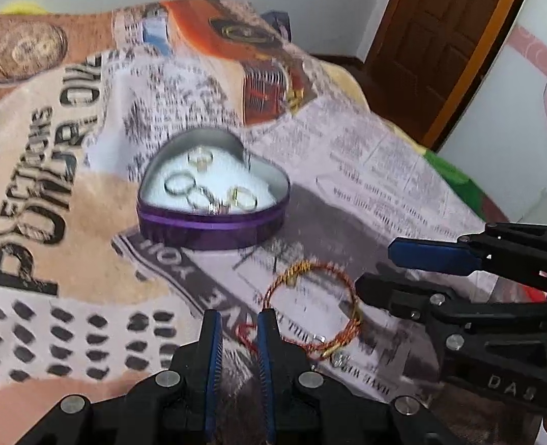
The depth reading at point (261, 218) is 195 millimetres.
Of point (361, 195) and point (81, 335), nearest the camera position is point (81, 335).
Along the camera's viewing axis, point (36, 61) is 329 millimetres out.
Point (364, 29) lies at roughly 1857 millimetres from the camera.
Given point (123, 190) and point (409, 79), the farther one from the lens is point (409, 79).
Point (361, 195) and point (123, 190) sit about 190 millimetres from each other.
